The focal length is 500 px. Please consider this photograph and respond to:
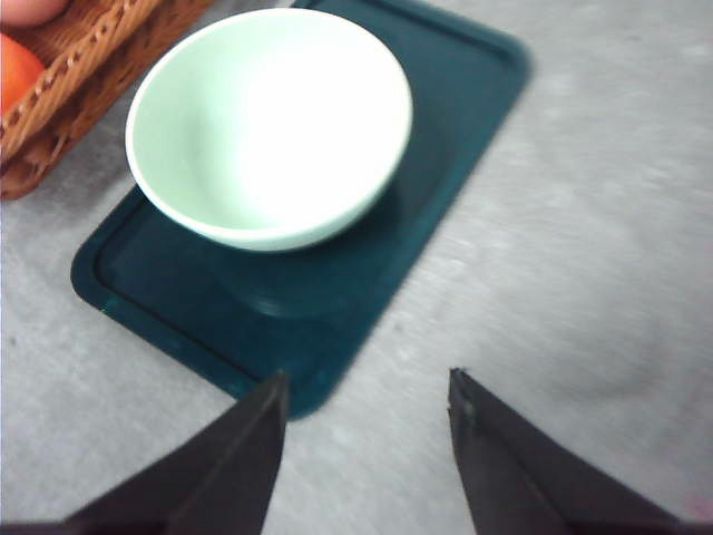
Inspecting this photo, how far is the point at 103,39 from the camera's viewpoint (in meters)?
0.26

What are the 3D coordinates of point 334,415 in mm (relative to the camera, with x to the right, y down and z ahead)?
(-15, 73, 246)

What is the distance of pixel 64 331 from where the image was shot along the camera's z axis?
269 millimetres

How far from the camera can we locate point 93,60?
0.26 m

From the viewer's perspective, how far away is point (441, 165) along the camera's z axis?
293mm

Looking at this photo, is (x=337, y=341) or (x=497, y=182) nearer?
(x=337, y=341)

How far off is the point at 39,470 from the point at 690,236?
351 millimetres

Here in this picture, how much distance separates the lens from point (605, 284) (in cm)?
26.4

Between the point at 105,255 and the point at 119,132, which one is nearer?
the point at 105,255

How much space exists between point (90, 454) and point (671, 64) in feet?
1.30

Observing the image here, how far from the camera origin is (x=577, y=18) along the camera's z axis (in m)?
0.33

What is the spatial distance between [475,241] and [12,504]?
10.36 inches

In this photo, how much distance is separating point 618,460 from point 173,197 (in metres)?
0.24

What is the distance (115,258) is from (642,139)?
1.013 ft

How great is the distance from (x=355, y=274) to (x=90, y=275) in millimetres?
143

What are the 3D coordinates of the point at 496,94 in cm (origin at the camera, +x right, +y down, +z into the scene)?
(7.9, -10.5, 30.8)

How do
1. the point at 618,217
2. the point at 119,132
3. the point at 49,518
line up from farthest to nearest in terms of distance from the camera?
the point at 119,132 > the point at 618,217 > the point at 49,518

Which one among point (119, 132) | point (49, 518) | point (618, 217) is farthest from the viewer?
point (119, 132)

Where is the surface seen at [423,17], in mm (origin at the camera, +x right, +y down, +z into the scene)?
(38, -162, 330)

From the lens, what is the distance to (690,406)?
24.0cm

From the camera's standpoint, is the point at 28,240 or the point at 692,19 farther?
the point at 692,19

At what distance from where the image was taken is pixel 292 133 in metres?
0.29

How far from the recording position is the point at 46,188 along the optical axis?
303 mm
